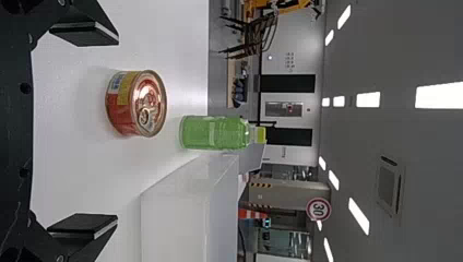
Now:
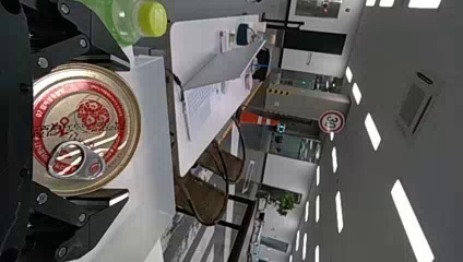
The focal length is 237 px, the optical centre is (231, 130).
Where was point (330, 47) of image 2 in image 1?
[300, 140]
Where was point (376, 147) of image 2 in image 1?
[367, 232]
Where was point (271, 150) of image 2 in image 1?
[259, 249]
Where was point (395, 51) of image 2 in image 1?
[358, 140]
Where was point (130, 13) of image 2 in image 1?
[252, 133]
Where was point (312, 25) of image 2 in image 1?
[282, 123]
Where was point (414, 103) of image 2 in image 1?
[388, 183]
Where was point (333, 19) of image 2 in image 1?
[298, 117]
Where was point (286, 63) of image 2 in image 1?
[264, 158]
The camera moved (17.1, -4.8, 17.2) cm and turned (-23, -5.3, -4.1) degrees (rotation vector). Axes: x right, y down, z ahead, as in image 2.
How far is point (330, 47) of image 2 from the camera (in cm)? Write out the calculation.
Match in image 1: (300, 140)
Lens distortion: small
Without the rotation = (300, 140) rotated by (23, 5.3, 4.1) degrees = (333, 46)
Shift in x = 333 - 330 = 3 px, too small to triangulate
Depth by eye ≈ 967.9 cm
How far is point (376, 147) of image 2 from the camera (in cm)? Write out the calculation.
Match in image 1: (367, 232)
Lens distortion: small
Without the rotation = (367, 232) rotated by (23, 5.3, 4.1) degrees = (379, 143)
Shift in y = 143 - 147 = -4 px, too small to triangulate
Depth by eye ≈ 454.5 cm
